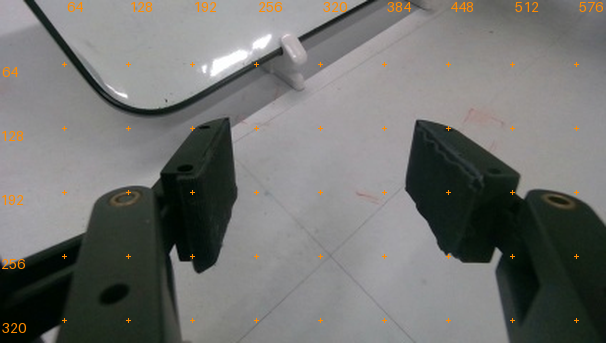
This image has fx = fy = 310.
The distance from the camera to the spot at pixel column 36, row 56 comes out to 242 mm.
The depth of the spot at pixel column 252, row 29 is 196 mm.
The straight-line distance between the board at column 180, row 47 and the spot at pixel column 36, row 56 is 157 mm.
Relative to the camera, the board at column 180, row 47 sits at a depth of 175 mm.
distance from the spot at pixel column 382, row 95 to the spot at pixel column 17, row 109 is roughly 254 mm
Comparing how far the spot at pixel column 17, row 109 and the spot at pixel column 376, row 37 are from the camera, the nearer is the spot at pixel column 17, row 109.
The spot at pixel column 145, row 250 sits 61 mm from the camera.
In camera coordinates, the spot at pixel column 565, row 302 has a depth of 53 mm.
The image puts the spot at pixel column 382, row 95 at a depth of 229 mm.
